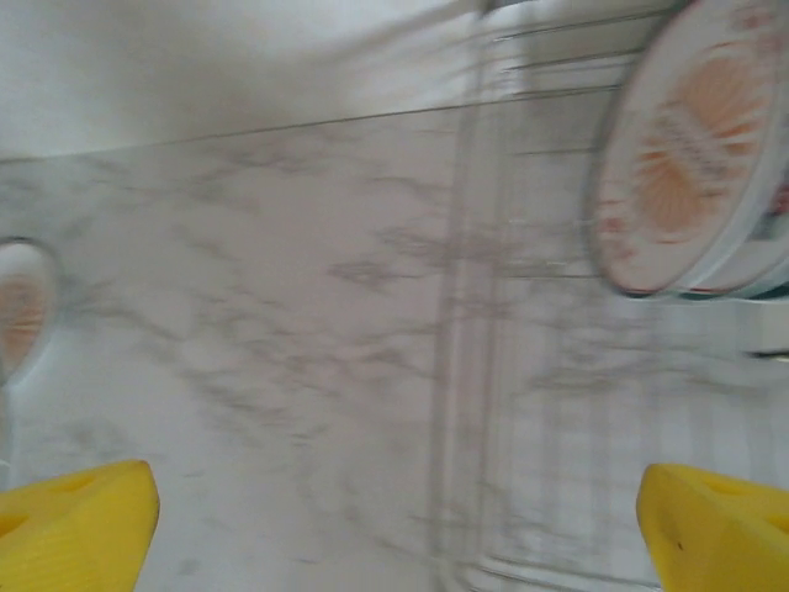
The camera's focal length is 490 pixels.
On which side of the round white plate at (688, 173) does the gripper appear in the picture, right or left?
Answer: left
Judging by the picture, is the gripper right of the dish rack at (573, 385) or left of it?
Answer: left
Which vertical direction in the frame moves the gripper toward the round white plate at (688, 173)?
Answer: up
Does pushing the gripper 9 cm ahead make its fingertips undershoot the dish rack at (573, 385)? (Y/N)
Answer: Y
